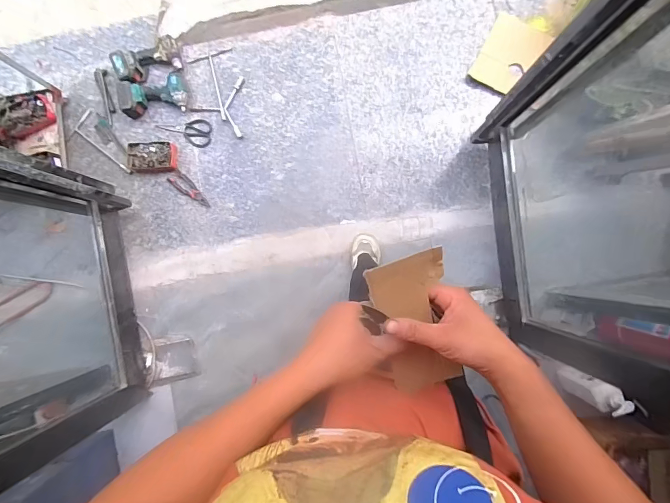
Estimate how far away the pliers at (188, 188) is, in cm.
148.5
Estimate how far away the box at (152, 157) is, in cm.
147.4
